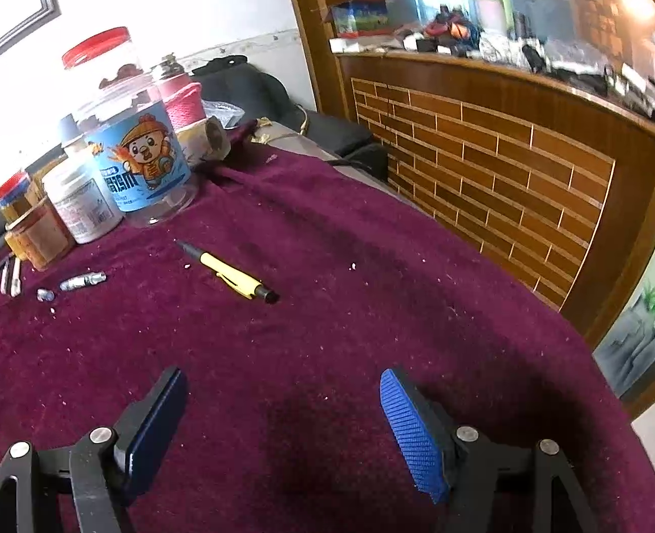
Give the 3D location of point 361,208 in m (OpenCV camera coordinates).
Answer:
(0.026, -0.043, 0.231)

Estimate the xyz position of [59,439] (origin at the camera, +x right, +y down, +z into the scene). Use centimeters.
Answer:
(-17.4, 11.4, 12.5)

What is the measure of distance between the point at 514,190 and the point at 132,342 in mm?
785

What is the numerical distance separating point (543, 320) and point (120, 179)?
37.8 cm

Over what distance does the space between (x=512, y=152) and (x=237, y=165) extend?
0.607 m

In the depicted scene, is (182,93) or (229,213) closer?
(229,213)

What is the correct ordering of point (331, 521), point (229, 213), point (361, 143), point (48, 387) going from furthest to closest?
point (361, 143) → point (229, 213) → point (48, 387) → point (331, 521)

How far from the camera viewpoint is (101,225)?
0.311 metres

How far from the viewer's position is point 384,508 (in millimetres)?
103

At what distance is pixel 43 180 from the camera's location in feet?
0.862

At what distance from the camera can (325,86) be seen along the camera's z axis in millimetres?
1324

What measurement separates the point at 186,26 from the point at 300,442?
168.8cm

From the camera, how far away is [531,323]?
0.145 m

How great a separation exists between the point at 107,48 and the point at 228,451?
362 millimetres

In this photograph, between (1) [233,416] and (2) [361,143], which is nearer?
(1) [233,416]

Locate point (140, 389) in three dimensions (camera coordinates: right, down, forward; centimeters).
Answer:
(-11.4, 7.6, 15.7)

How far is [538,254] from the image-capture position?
0.648 metres

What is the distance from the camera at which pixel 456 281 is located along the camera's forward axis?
16.4cm

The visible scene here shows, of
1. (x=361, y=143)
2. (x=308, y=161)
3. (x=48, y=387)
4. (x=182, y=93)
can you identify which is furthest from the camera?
(x=361, y=143)

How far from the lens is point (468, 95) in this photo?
2.022 ft

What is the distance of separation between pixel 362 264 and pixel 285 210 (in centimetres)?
9.3

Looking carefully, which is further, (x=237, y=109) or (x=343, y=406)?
(x=237, y=109)

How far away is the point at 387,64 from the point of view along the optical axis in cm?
81.6
